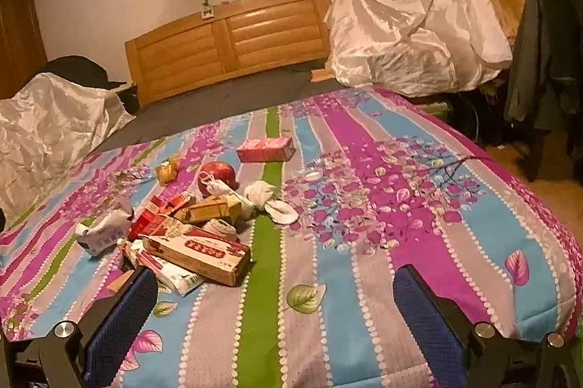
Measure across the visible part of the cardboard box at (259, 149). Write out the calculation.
Real span: about 14.3 cm
Edges: (236, 150), (294, 148)
Span in the image = sqrt((294 - 236)^2 + (150 - 148)^2) = 58 px
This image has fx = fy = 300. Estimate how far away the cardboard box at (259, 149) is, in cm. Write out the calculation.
Depth = focal length * real span / span in the image = 300 * 14.3 / 58 = 74.0 cm
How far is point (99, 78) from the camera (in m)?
1.881
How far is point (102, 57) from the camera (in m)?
1.903
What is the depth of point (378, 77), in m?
1.232
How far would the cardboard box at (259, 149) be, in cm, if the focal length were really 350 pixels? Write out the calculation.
Depth = focal length * real span / span in the image = 350 * 14.3 / 58 = 86.3 cm
